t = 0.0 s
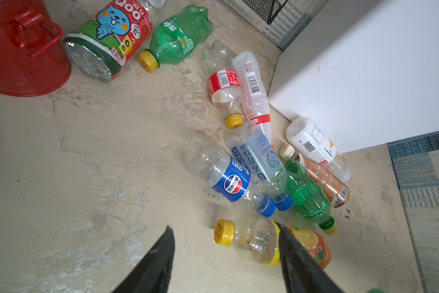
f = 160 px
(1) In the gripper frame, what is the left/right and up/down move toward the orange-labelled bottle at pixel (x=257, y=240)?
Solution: 0.042 metres to the right and 0.139 metres down
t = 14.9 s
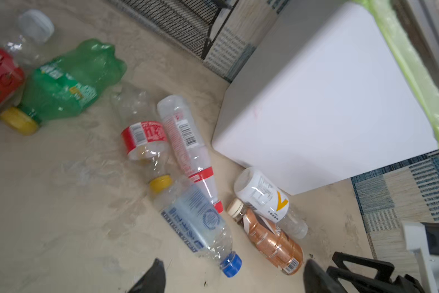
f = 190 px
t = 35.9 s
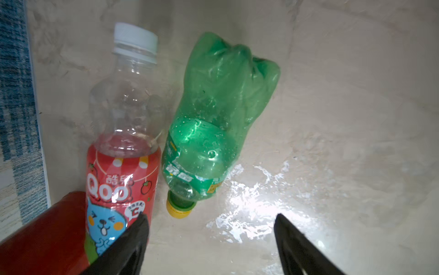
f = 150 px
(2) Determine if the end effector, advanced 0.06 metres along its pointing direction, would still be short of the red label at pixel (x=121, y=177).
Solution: No
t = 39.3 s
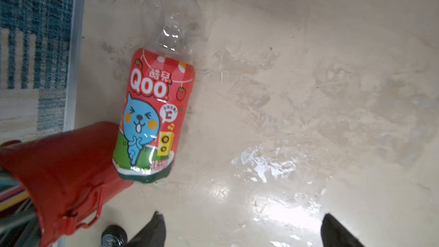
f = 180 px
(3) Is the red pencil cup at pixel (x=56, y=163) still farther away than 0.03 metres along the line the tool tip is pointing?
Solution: Yes
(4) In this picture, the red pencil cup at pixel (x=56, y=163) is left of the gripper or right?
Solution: Left
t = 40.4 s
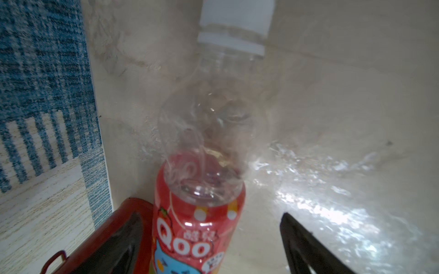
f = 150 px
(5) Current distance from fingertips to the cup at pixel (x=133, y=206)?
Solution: 0.131 metres
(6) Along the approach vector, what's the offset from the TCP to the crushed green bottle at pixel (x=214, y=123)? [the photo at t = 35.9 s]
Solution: 0.033 metres
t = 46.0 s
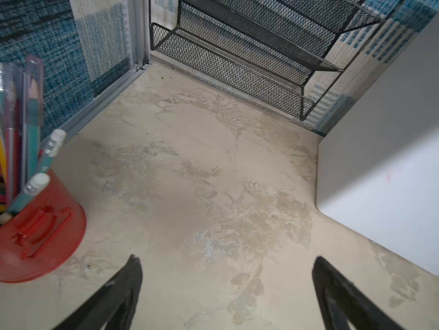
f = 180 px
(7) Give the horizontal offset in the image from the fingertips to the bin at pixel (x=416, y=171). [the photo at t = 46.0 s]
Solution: 0.230 metres to the right
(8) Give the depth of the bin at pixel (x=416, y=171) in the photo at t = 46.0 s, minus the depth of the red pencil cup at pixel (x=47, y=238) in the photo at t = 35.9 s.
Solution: 0.077 metres
